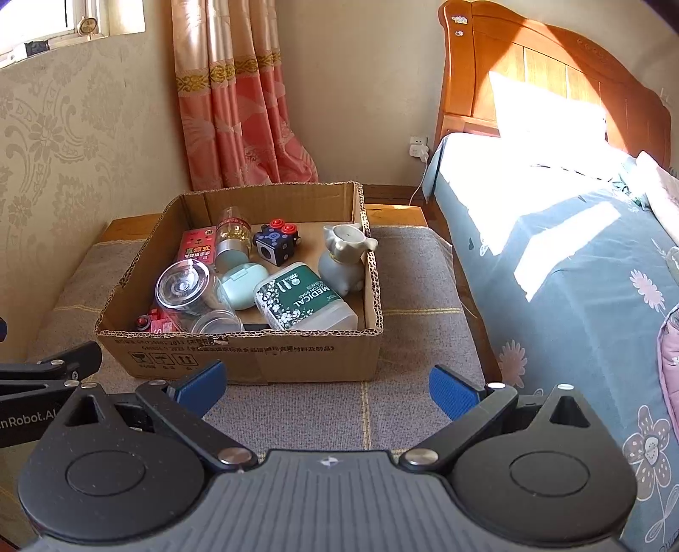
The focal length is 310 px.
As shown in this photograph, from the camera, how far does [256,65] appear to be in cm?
78.4

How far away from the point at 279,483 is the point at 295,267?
266 mm

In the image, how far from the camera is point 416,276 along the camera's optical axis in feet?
1.273

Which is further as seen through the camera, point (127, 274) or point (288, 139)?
point (288, 139)

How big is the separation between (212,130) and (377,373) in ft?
2.657

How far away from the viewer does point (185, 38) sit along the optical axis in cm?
55.6

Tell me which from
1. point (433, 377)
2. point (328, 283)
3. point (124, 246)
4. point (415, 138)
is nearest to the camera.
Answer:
point (433, 377)

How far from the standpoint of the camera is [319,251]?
39.9 centimetres

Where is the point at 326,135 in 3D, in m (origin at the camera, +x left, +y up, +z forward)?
(0.006, 0.718, 1.332)

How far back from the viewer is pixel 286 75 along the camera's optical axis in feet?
3.651

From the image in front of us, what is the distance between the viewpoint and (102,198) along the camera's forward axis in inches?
18.76

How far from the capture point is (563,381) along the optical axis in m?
0.486

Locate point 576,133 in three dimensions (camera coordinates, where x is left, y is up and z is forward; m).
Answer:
(-1.128, 0.718, 0.961)

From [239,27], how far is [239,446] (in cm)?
102.2

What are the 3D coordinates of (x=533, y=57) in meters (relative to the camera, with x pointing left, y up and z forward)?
(-0.906, 1.034, 0.874)

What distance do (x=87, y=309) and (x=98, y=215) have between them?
23.6cm

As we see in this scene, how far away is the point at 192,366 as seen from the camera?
26.0 cm

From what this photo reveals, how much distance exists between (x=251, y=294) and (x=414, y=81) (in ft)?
4.404

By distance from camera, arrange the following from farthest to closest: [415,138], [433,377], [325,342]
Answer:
1. [415,138]
2. [325,342]
3. [433,377]

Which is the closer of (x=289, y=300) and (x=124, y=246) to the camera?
(x=289, y=300)

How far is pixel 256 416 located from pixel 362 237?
192 millimetres

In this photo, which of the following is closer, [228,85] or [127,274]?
[127,274]

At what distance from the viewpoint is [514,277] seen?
709 mm
